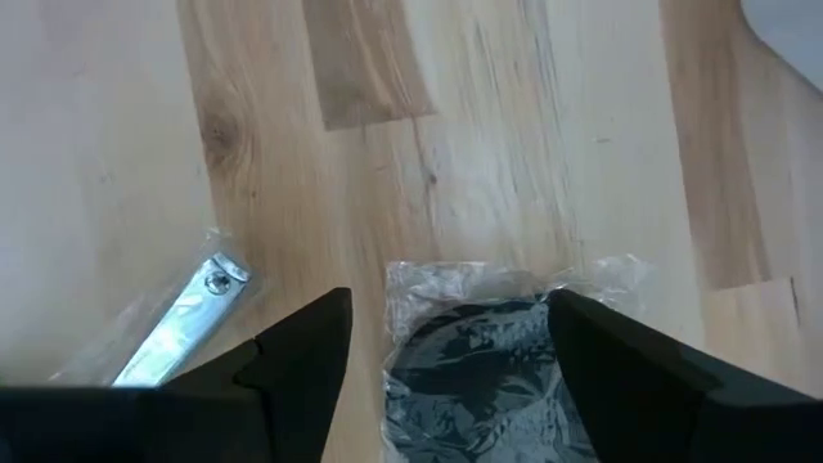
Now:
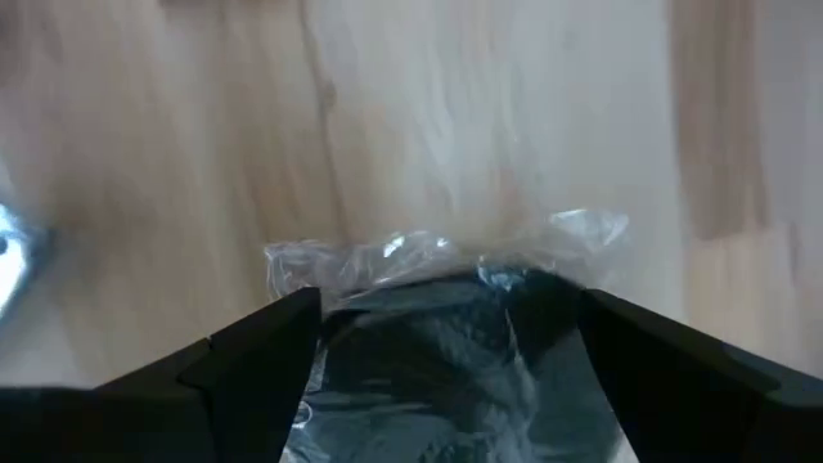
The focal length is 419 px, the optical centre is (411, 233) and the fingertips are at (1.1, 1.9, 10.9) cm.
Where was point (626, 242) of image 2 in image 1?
[653, 283]
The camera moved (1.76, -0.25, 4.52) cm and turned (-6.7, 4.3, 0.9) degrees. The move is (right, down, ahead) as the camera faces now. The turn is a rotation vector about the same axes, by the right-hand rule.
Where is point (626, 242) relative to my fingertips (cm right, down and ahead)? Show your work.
Match in image 1: (653, 283)
Lens distortion: small
Corrected for the turn = (653, 283) rotated by (6.7, -4.3, -0.9) degrees = (612, 229)
Parallax in x = 612 - 626 = -14 px
Pixels from centre = 612 - 411 = 201 px
Depth = (focal length * move right - pixels from centre * move ahead) / parallax = (419 * 1.76 - 201 * 4.52) / (-14) = (737.44 - 908.52) / (-14) = -171.08 / (-14) = 12.2 cm
Right of the camera = (x - centre x) * depth / focal length = (626 - 411) * 12.2 / 419 = 6.3 cm
Down from the camera = (y - centre y) * depth / focal length = (242 - 233) * 12.2 / 419 = 0.3 cm
Offset = (right, down, depth) - fingertips = (6.3, 0.3, 12.2) - (1.1, 1.9, 10.9) = (5.2, -1.6, 1.3) cm
Between the fingers? no
